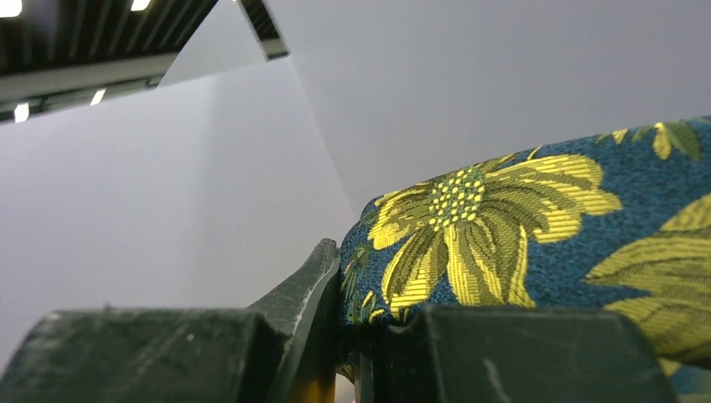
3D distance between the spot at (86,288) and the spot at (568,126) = 89.9 centimeters.
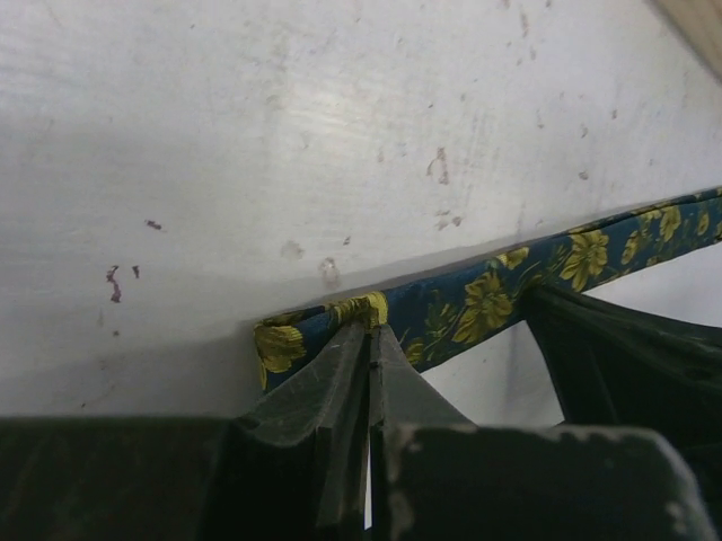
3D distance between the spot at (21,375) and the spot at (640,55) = 32.6 centimeters.
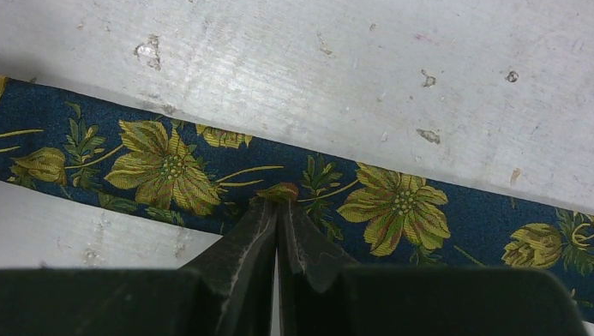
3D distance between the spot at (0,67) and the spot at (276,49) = 11.4 centimeters.
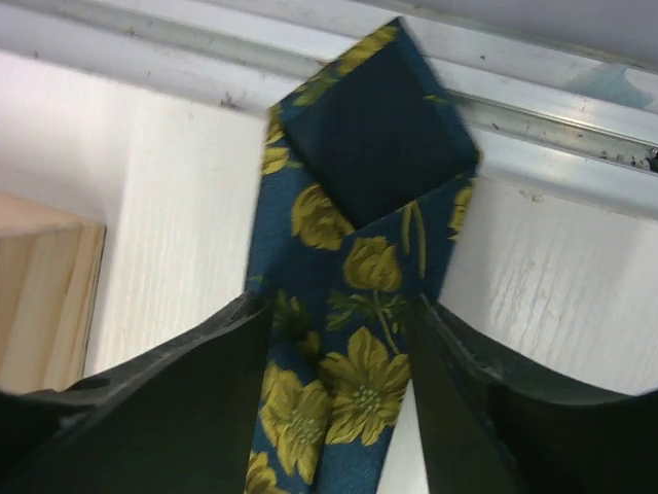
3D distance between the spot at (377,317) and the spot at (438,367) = 4.3 centimeters.
